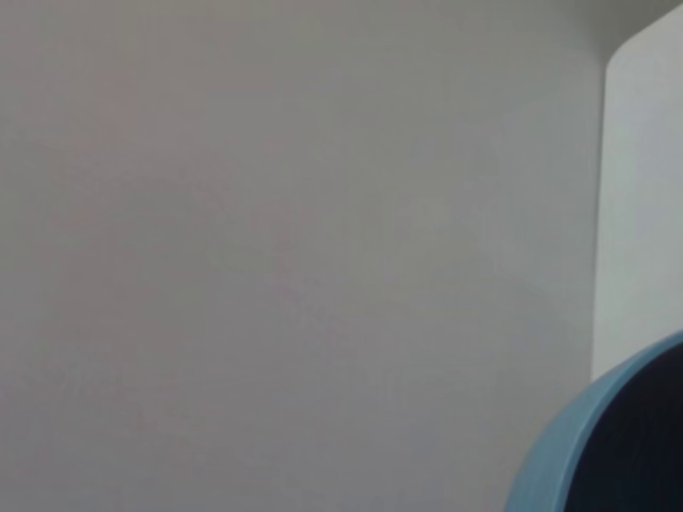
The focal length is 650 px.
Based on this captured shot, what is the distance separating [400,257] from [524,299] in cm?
11.3

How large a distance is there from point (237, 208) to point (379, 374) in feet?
0.415

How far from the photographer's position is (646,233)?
1.637 ft

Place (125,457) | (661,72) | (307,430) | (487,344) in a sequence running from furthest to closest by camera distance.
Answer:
(661,72), (487,344), (307,430), (125,457)

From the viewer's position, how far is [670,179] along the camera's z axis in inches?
19.88

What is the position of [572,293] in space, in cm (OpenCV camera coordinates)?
(18.3, 2.7, 50.2)

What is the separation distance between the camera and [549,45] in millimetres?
571

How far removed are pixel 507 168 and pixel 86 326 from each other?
33.5cm

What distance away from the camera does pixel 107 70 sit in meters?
0.331

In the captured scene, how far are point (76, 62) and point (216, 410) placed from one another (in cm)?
18.5

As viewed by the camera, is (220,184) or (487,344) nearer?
(220,184)

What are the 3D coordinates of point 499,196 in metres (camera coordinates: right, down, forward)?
(0.124, -0.047, 0.490)

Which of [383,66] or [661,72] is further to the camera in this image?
[661,72]

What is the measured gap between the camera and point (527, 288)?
478 mm

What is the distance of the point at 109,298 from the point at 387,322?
0.543 ft

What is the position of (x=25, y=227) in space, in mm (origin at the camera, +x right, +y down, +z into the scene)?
(-138, -14, 293)

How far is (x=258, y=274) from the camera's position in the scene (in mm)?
354

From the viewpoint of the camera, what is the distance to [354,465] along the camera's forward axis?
13.84 inches

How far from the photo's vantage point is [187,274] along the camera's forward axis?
331 millimetres

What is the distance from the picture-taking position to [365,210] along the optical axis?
408mm

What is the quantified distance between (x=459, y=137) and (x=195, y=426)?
0.284 metres

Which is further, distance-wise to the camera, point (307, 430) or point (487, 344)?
point (487, 344)

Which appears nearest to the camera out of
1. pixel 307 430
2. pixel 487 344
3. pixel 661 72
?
pixel 307 430
